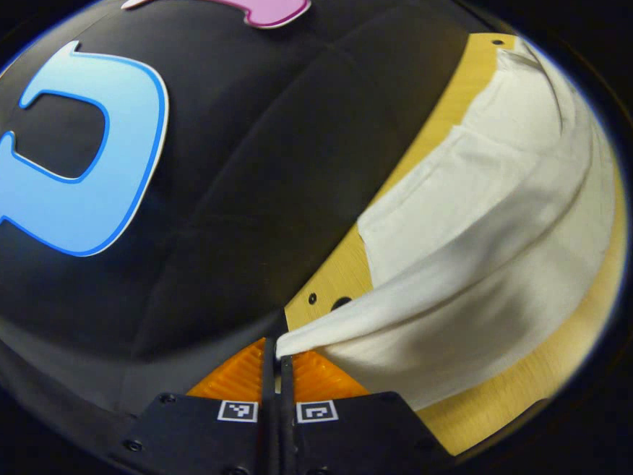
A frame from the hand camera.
Question: What's the z-distance of the spot at [206, 125] from the camera?
Answer: 209 millimetres

Question: Which is farther from the spot the photo was taken from, the spot at [95, 181] or the spot at [401, 189]?
Answer: The spot at [401, 189]

Question: Is the spot at [180, 291] in excess of 100 millimetres from the lens? (yes/no)
Answer: Yes

Question: Please compare the spot at [196, 98] and the spot at [154, 278] and say which is nearer to the camera.
Answer: The spot at [196, 98]

Question: What's the depth to the spot at [399, 113]?
Answer: 315 millimetres

Question: how far is it the spot at [399, 113] to the spot at [180, 291]
Answer: 498 millimetres

Question: Determine the distance from the spot at [196, 98] to the spot at [95, 181].
Answer: 166 millimetres

